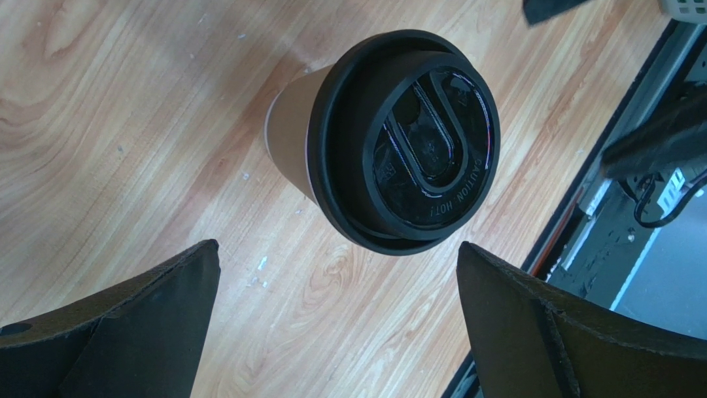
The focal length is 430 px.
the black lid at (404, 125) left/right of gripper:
Right.
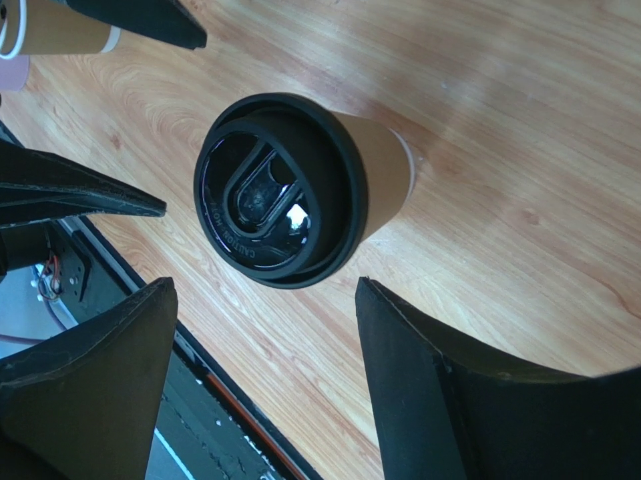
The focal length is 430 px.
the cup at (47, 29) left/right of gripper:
Left.
